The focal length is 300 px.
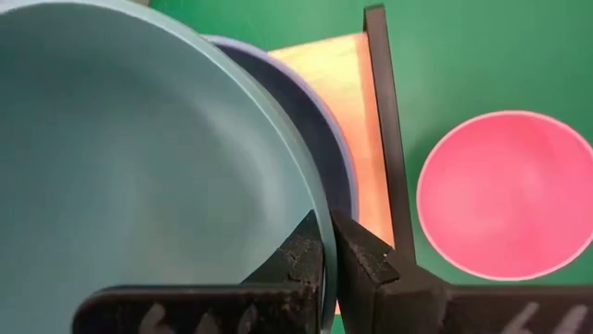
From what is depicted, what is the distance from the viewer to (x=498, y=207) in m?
0.314

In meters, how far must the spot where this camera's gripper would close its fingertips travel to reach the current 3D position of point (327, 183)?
0.041

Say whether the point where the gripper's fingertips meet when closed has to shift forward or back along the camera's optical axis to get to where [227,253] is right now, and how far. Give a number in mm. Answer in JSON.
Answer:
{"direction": "forward", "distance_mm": 23}

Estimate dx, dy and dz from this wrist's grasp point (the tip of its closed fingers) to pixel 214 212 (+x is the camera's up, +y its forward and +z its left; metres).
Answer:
(0.000, 0.023, 0.047)

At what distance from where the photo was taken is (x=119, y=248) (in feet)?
0.450

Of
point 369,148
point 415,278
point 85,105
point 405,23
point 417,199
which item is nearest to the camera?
point 415,278

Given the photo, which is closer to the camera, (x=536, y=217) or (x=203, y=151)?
(x=203, y=151)

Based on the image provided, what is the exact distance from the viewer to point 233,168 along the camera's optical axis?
0.125 meters

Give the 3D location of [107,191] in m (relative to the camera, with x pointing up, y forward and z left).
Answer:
(-0.010, 0.133, 0.086)

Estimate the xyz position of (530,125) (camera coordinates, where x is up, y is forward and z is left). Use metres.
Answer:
(0.039, 0.262, -0.204)

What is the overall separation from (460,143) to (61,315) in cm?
32.1

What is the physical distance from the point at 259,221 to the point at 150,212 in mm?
52

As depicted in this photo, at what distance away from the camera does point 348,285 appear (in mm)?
77

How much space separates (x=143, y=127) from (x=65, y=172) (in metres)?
0.040

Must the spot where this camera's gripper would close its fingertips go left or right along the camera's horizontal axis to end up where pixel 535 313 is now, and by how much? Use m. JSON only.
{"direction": "right", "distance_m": 0.018}

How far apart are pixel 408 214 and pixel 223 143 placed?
11.4 cm

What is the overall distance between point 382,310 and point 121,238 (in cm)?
12.7

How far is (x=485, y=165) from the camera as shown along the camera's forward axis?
31.6 cm

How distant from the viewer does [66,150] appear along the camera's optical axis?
12.4 cm

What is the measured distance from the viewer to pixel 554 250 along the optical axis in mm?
267

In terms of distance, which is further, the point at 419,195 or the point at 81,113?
the point at 419,195

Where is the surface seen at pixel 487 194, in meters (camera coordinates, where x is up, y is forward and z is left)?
(-0.026, 0.319, -0.202)

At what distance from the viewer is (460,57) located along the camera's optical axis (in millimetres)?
318

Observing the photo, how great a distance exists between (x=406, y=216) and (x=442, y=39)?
239mm

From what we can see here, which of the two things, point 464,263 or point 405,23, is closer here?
point 464,263

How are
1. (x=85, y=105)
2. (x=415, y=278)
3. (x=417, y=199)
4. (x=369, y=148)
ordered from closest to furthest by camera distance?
(x=415, y=278)
(x=85, y=105)
(x=369, y=148)
(x=417, y=199)

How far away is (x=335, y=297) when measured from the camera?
0.282 feet
